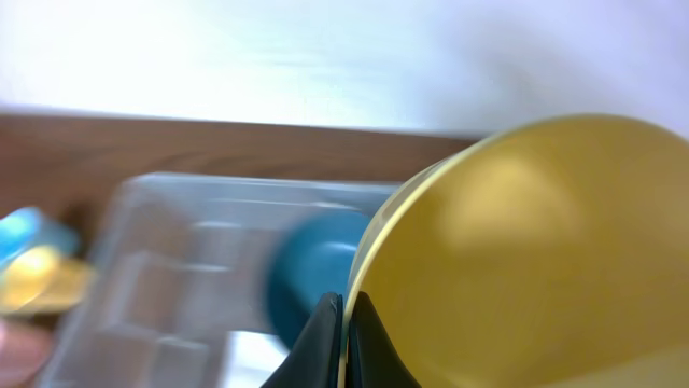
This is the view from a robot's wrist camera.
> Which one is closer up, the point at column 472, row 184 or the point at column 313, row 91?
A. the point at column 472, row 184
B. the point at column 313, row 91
A. the point at column 472, row 184
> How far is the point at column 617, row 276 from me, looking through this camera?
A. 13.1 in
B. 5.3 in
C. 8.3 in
B. 5.3 in
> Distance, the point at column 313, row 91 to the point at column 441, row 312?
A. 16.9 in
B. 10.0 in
A. 16.9 in
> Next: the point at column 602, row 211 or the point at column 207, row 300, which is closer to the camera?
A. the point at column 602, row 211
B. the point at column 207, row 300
A. the point at column 602, row 211
